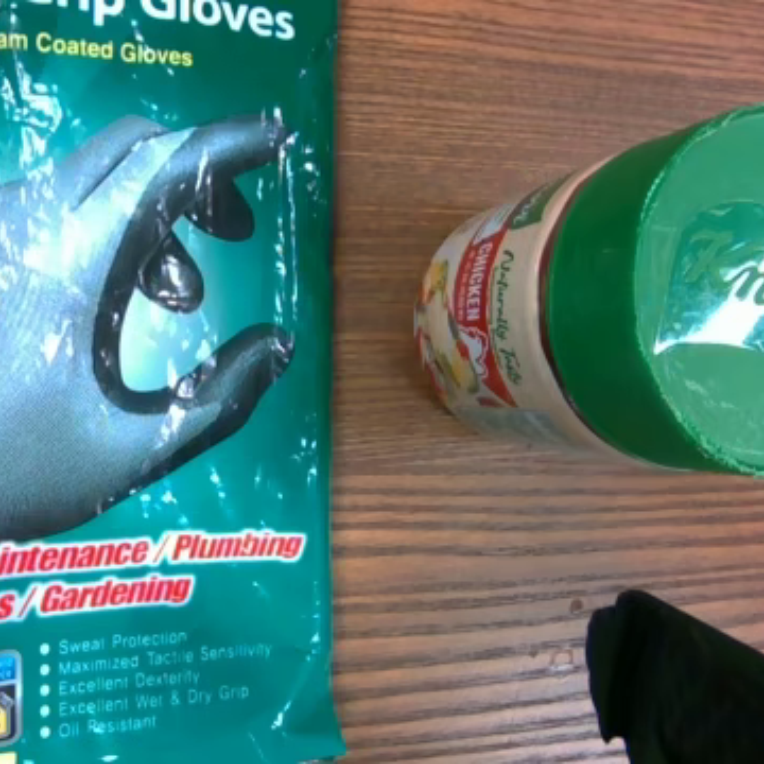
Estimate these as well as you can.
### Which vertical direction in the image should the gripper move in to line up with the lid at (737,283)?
up

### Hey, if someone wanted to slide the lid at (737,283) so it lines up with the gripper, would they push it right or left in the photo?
left

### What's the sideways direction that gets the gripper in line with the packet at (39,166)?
left

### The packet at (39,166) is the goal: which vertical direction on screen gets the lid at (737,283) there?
up

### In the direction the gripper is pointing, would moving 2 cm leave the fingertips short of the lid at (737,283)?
yes

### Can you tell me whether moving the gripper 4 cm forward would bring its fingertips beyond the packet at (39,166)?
no

